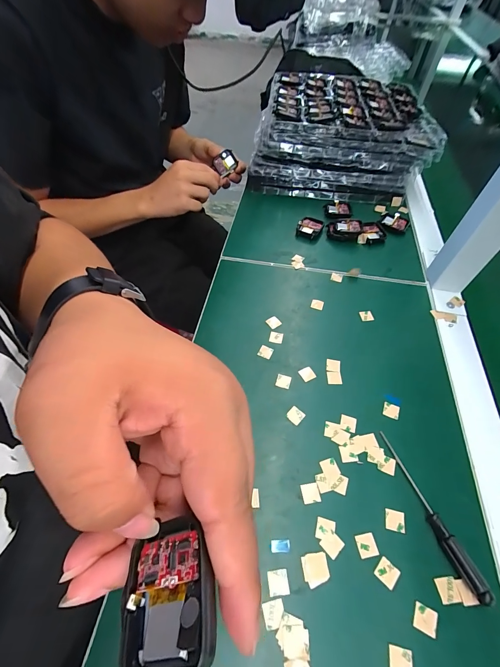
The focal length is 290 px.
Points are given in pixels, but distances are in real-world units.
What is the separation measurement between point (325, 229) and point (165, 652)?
1.625 feet

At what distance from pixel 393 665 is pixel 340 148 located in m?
0.60

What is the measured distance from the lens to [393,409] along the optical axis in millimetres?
310

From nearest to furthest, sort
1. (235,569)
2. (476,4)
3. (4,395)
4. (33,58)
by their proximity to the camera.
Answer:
(235,569) → (4,395) → (33,58) → (476,4)

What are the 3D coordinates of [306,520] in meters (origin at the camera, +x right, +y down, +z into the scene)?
(0.048, 0.160, 0.252)

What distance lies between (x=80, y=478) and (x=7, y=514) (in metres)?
0.13

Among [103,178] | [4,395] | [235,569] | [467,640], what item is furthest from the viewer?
[103,178]

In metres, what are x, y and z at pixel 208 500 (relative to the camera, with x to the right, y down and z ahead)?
(-0.014, 0.057, 0.100)

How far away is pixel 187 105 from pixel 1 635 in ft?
3.03

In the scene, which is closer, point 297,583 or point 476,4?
point 297,583

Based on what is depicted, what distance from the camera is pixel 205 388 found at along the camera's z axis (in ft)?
0.37

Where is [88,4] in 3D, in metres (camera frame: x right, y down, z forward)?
(-0.221, -0.451, 0.402)

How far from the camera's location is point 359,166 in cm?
49.4

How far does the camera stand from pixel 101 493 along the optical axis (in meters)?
0.09

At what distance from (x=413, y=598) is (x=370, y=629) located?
41 millimetres

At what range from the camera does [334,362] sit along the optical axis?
342mm

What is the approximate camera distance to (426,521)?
0.25 metres

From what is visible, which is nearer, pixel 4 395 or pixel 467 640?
pixel 4 395

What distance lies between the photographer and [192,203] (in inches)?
20.91

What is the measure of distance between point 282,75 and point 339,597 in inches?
31.65

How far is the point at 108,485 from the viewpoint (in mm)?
95

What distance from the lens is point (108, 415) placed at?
10.1 centimetres

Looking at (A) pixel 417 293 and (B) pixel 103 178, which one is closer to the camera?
(A) pixel 417 293
